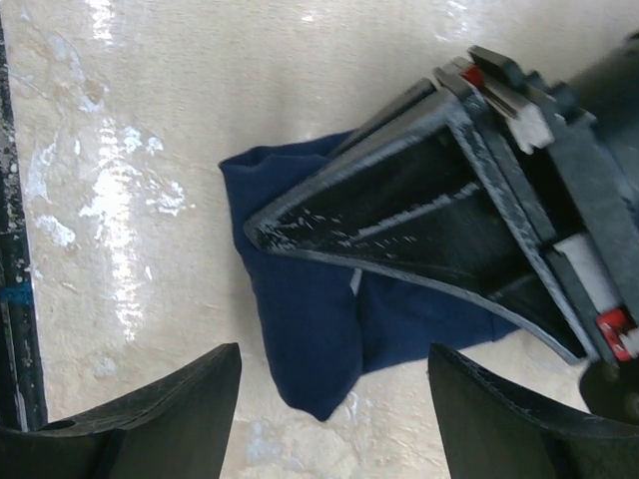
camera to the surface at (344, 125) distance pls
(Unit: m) 0.17 meters.
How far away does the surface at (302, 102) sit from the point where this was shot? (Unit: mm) Its depth is about 169 millimeters.
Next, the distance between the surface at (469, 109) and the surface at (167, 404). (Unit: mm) Estimated: 97 millimeters.
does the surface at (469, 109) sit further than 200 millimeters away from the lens No.
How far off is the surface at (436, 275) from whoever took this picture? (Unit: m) The camera is 0.14 meters from the surface at (436, 275).
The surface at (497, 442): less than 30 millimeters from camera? No.
